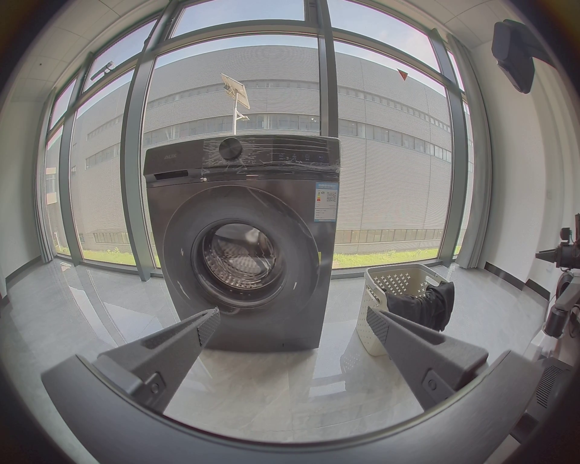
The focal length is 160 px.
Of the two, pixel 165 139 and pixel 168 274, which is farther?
pixel 165 139

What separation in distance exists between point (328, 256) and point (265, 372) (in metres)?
0.546

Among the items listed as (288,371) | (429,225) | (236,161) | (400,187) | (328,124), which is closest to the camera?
(236,161)

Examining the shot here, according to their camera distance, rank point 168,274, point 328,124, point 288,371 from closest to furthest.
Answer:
point 168,274, point 288,371, point 328,124

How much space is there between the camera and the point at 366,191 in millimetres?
1088

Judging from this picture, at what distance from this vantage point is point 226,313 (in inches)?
20.02

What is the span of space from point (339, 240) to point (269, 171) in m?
0.947

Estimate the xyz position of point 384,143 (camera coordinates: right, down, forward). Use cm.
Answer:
(72.2, -68.1, 98.4)

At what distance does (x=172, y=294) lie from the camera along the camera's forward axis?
474 millimetres

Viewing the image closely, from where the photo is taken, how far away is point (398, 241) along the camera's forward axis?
1.249 meters

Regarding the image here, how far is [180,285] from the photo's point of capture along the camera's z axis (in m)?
0.436

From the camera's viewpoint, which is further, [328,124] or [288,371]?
[328,124]

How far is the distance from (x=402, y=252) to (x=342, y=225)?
72.3 centimetres

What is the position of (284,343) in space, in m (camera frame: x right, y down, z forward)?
(-0.023, 0.467, 0.575)

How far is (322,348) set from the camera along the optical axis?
622 millimetres

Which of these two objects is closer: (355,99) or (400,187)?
(355,99)

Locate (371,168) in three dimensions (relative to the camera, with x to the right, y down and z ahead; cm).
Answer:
(60.7, -47.4, 104.1)

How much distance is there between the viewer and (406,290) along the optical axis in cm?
70.7

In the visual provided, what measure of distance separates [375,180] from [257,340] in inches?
49.49

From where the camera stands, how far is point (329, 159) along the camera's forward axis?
38.7cm

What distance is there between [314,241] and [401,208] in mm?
1176

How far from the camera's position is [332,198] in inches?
16.73

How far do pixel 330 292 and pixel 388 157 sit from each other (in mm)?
1109
